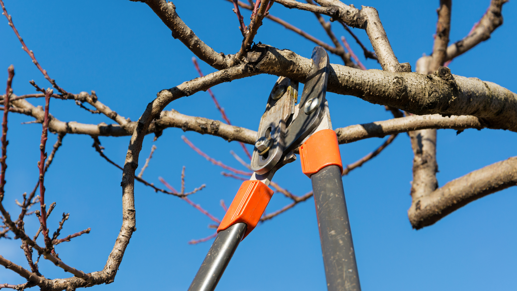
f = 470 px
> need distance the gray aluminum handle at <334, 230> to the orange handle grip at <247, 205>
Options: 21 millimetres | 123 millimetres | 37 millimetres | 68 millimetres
123 millimetres
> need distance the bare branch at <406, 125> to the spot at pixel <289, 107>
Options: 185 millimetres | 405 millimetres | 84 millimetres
405 millimetres
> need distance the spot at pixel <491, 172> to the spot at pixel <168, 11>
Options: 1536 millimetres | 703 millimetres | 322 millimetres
703 millimetres
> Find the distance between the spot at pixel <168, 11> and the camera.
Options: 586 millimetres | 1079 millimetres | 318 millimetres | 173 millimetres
586 millimetres
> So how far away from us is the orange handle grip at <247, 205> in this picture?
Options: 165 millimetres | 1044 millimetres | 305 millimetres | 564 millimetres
564 millimetres
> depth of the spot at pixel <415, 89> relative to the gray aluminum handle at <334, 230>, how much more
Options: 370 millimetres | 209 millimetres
209 millimetres
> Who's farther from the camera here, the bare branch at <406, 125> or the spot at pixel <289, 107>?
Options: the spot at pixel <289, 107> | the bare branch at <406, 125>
the bare branch at <406, 125>
